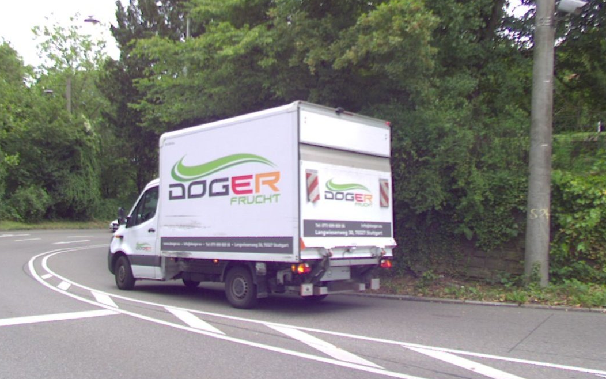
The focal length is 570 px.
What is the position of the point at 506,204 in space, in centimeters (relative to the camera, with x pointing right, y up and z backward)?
(364, -25, -1084)

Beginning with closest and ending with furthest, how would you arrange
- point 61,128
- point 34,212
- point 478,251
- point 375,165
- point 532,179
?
1. point 375,165
2. point 532,179
3. point 478,251
4. point 34,212
5. point 61,128

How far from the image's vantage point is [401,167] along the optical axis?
9080 mm

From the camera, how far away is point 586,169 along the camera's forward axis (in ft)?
38.3

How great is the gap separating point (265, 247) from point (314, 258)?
0.96m

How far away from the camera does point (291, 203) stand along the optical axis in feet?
27.1

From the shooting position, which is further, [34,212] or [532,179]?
[34,212]

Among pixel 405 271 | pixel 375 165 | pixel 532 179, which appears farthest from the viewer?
pixel 532 179

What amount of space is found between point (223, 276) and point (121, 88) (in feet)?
52.7

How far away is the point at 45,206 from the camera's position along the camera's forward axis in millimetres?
39603

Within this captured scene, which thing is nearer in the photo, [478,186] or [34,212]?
[478,186]

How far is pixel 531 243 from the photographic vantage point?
10.1 meters

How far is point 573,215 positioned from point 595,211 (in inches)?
14.8

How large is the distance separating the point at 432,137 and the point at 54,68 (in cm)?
4496

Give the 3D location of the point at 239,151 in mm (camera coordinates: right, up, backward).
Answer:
(-1012, 590, -9007)

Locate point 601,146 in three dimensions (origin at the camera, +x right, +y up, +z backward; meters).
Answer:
(5.77, 0.83, -11.86)

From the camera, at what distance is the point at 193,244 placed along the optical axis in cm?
962

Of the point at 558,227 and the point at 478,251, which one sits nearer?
the point at 558,227

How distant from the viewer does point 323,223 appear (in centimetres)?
784

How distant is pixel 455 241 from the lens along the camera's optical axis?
37.4 feet

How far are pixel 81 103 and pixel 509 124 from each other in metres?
47.2

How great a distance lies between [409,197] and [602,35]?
6705 mm

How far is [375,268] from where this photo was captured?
26.9 feet
